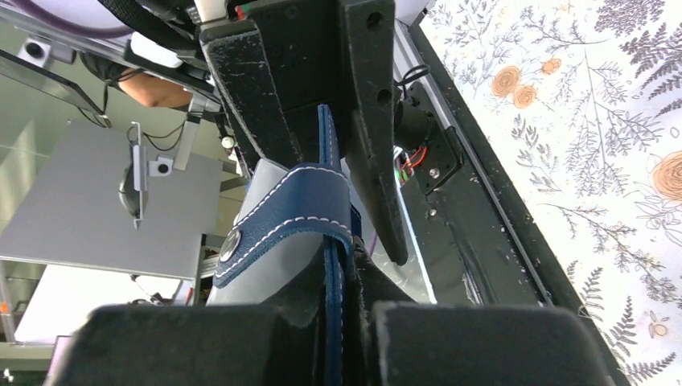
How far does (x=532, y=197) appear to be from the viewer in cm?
36.0

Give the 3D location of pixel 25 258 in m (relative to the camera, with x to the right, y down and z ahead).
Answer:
(-1.730, 0.334, 1.866)

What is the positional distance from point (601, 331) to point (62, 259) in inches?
96.75

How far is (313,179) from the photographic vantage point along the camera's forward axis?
11.2 centimetres

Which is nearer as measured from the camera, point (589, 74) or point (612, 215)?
point (612, 215)

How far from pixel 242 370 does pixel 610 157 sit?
37.2 cm

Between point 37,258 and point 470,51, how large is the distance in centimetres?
238.8

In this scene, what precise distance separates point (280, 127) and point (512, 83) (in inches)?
14.51

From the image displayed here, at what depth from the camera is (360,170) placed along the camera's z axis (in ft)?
0.547

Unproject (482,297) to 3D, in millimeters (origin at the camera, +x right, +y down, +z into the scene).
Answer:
(151, 110, 379)

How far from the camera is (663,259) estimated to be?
0.847ft

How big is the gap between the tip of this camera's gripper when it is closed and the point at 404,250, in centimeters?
4.1

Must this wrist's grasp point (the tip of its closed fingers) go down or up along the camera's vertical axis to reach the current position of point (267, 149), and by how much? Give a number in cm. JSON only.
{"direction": "up", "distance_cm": 3.9}

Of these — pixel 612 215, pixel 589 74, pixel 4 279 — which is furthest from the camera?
pixel 4 279

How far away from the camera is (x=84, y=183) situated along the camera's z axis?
2152mm

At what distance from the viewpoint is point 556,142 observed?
35.1 centimetres

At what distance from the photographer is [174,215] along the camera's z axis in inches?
92.08

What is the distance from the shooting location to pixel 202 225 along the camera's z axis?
2378 mm

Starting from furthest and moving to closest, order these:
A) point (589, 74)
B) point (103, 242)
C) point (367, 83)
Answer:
point (103, 242) > point (589, 74) > point (367, 83)

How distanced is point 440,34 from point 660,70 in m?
0.335

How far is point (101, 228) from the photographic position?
208.7cm

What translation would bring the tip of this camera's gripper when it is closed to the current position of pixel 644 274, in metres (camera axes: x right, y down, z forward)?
(0.233, 0.042, 0.117)

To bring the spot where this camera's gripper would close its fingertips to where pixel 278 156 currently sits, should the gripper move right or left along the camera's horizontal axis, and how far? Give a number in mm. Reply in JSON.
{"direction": "left", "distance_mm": 28}

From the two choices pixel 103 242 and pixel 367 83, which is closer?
pixel 367 83

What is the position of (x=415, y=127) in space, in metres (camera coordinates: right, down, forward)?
(0.101, -0.099, 0.496)

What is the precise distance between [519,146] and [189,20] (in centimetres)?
34.5

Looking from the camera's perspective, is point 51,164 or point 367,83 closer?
point 367,83
